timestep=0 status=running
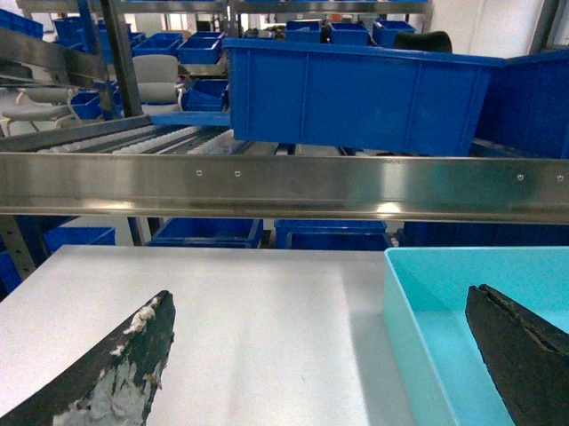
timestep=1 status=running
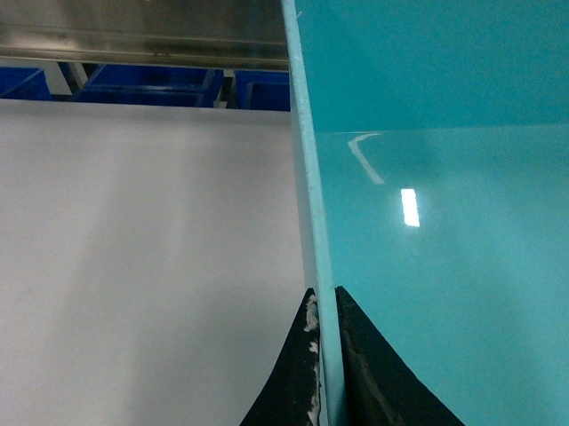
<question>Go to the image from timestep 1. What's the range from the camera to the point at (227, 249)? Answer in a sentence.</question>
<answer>I'd estimate 34.2 cm.</answer>
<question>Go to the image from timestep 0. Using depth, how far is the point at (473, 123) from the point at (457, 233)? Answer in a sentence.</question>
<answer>It's about 38.3 cm.</answer>
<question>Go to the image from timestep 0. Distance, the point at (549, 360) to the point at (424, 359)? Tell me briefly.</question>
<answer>Close to 26.5 cm.</answer>
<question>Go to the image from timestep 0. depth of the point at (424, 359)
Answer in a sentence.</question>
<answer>It's 31.5 cm away.</answer>
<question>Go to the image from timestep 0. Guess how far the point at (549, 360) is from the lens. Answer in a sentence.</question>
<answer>The camera is 7.4 cm from the point at (549, 360).</answer>
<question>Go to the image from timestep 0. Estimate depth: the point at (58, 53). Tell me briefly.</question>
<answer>112.9 cm or so.</answer>
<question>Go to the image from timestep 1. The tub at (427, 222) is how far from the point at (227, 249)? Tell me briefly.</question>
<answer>Around 19.7 cm.</answer>
